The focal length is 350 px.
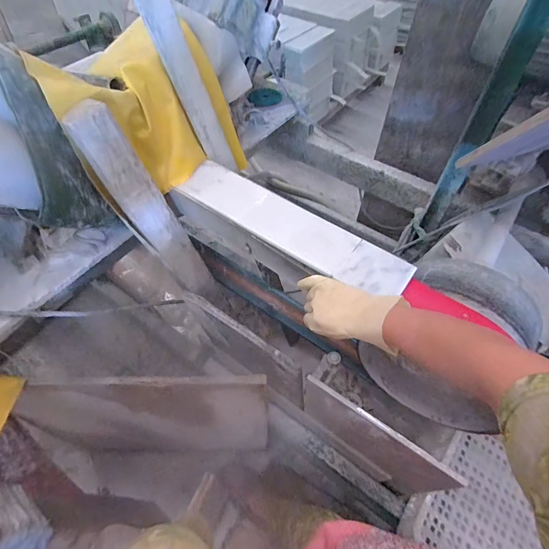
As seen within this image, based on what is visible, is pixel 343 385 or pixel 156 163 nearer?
pixel 156 163

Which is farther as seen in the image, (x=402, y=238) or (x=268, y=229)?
(x=402, y=238)

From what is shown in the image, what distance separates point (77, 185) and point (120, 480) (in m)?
0.940

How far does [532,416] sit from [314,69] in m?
1.748

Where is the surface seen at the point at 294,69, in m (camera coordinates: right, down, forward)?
(0.088, -0.922, 1.573)

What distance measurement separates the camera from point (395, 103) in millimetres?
1209

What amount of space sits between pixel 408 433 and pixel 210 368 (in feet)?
2.275

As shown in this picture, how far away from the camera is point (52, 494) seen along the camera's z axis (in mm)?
827

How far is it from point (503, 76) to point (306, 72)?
1102mm

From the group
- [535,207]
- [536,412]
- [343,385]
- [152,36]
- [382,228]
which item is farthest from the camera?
[382,228]

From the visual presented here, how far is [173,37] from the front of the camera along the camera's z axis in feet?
1.965

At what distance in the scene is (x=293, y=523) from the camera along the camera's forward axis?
78.9cm

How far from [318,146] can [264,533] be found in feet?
4.061

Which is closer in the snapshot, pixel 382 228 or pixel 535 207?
pixel 535 207

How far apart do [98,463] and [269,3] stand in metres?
1.323

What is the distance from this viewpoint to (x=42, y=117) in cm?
51.5

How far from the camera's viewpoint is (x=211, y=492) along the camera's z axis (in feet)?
3.400

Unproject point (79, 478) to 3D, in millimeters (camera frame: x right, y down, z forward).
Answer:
(-593, 621, 1065)

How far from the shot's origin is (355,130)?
93.08 inches

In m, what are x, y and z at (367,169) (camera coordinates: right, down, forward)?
(0.316, -0.355, 1.190)

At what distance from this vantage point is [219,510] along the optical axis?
1.016 metres

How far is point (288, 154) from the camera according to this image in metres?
1.349

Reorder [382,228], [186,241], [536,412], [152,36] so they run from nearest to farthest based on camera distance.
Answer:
[536,412] → [152,36] → [186,241] → [382,228]
